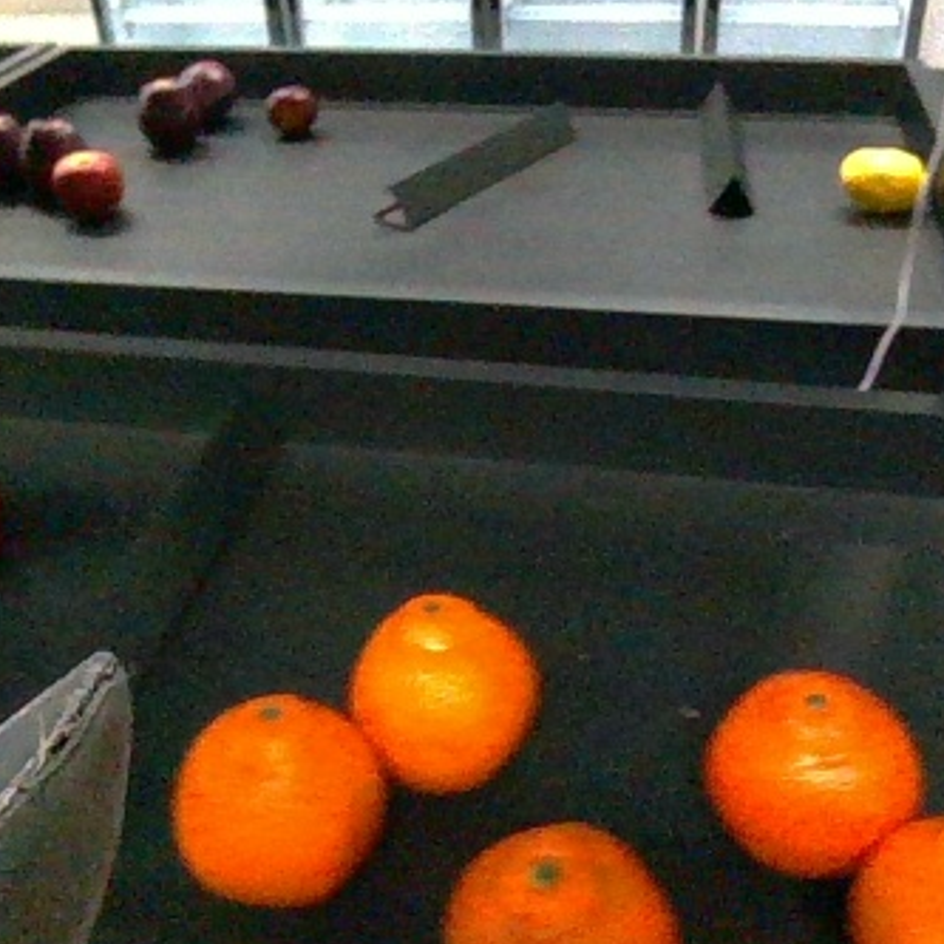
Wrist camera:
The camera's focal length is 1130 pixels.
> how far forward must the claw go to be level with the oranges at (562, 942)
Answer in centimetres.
In the pointing direction, the distance still to close between the jaws and the oranges at (562, 942) is 19.4 centimetres.
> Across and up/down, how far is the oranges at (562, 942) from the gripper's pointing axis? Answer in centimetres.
The in-plane displacement from the gripper axis to the oranges at (562, 942) amounts to 1.5 centimetres right and 29.8 centimetres down.
